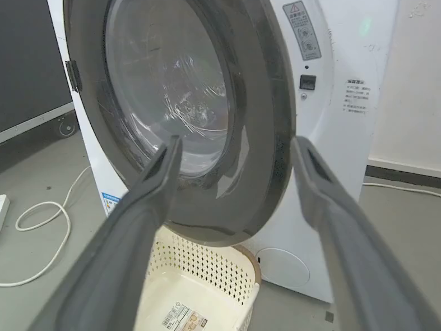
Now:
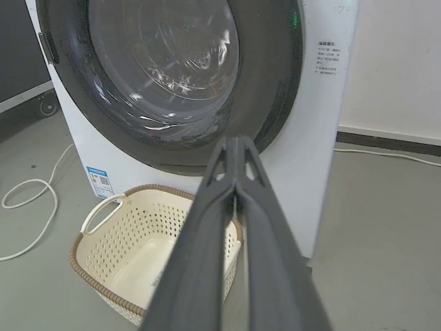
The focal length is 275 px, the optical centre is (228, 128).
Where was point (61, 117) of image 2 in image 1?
[79, 138]
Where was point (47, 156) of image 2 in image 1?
[63, 177]
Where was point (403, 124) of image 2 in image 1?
[427, 158]
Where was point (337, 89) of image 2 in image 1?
[366, 128]
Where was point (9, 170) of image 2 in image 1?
[25, 190]
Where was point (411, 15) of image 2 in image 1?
[435, 48]
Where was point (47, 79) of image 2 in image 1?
[69, 101]
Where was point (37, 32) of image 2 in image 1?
[64, 60]
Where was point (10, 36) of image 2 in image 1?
[36, 60]
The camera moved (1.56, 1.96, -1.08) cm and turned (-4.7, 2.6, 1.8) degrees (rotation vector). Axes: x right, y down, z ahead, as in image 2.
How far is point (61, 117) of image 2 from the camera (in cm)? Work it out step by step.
In image 1: (79, 138)
Lens distortion: small
Corrected for the turn = (79, 138) rotated by (4.7, -2.6, -1.8) degrees = (63, 120)
Shift in y = 120 - 117 = 3 px, too small to triangulate
Estimated depth ≈ 132.7 cm
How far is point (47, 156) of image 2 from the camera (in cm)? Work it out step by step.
In image 1: (63, 177)
Lens distortion: small
Corrected for the turn = (63, 177) rotated by (4.7, -2.6, -1.8) degrees = (49, 160)
Shift in y = 160 - 156 = 4 px, too small to triangulate
Estimated depth ≈ 105.3 cm
